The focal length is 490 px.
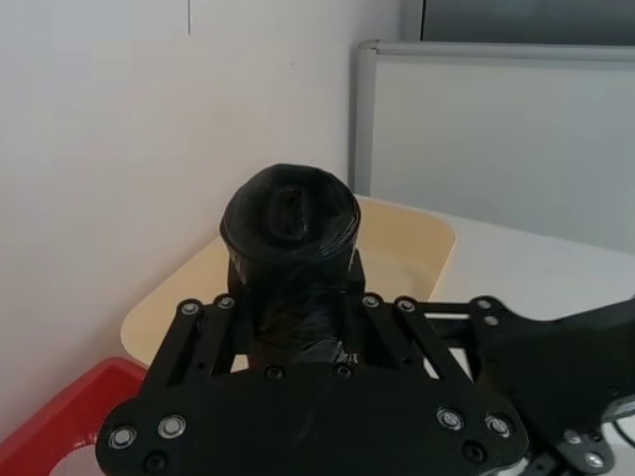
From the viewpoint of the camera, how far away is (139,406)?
0.12 m

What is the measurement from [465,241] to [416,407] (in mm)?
629

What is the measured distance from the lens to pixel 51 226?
1.173 ft

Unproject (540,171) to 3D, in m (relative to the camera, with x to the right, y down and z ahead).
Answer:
(0.370, -0.111, 0.817)

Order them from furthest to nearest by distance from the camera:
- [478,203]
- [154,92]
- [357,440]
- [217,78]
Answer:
[478,203], [217,78], [154,92], [357,440]

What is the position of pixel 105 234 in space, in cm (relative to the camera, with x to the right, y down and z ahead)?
(-18.3, -0.3, 40.8)

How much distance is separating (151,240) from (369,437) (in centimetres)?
39.3

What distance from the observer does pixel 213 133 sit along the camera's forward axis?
20.11 inches

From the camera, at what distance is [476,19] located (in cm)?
109.3

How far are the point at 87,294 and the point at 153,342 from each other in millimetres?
79

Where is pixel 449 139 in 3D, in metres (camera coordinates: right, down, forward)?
(0.229, -0.172, 0.848)

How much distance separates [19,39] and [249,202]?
25.3 cm

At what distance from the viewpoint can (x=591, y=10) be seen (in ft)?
3.32

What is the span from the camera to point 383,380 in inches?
5.02

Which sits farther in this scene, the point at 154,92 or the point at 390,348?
the point at 154,92

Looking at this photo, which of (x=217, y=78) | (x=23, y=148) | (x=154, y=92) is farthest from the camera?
(x=217, y=78)

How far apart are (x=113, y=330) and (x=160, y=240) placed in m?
0.09

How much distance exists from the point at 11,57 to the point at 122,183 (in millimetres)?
138

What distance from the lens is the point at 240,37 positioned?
1.699 feet

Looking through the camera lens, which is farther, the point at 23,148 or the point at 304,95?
the point at 304,95

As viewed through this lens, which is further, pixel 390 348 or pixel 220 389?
pixel 390 348

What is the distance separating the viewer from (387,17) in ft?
3.12

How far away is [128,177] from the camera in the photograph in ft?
1.36
